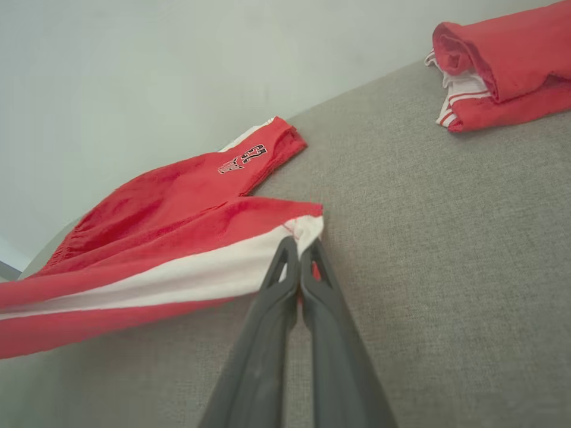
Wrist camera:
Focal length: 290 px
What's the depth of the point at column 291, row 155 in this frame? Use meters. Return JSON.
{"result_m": 0.313}
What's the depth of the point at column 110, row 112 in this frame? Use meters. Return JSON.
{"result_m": 0.662}
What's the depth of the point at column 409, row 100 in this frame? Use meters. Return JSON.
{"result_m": 0.287}
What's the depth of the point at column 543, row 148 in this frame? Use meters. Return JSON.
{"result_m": 0.173}
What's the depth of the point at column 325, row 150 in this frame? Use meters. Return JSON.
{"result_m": 0.292}
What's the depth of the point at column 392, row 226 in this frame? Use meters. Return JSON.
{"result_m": 0.190}
